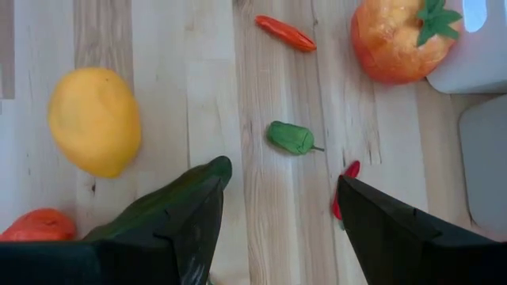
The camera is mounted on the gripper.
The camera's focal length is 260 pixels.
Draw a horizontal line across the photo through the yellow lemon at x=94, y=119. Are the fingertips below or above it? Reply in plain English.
The fingertips appear below the yellow lemon at x=94, y=119 in the photo.
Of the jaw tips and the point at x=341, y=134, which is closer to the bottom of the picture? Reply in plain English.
The jaw tips are nearer the bottom of the picture than the point at x=341, y=134.
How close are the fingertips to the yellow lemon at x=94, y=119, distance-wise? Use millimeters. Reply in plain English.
The straight-line distance between the gripper tips and the yellow lemon at x=94, y=119 is 129 millimeters.
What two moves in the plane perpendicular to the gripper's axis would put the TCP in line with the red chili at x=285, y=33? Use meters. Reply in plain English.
The sideways and vertical offset from the gripper's axis to the red chili at x=285, y=33 is 0.015 meters to the right and 0.067 meters up.
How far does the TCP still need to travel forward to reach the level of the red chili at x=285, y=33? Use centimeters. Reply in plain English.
The forward offset of the red chili at x=285, y=33 from the gripper's fingertips along the approach axis is 15.3 centimeters.
